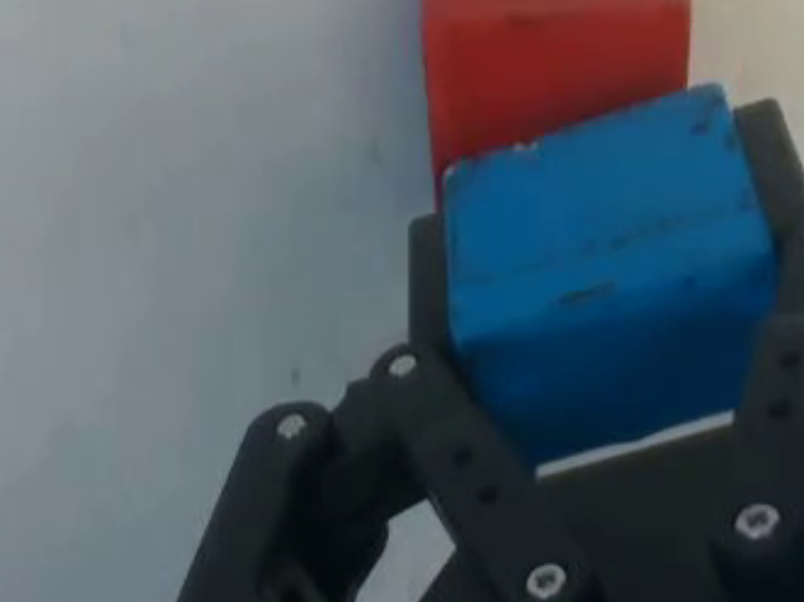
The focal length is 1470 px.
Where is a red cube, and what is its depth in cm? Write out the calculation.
Pixel: (552, 3)
Opposite edges: (424, 57), (689, 39)
Span in pixels = √((689 - 424)² + (57 - 39)²) = 266 px
Real span ≈ 4.8 cm
Distance = focal length · real span / span in pixels = 1470 · 4.8 / 266 = 26.5 cm
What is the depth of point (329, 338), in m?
0.372
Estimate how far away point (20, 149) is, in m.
0.339
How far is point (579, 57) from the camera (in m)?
0.269
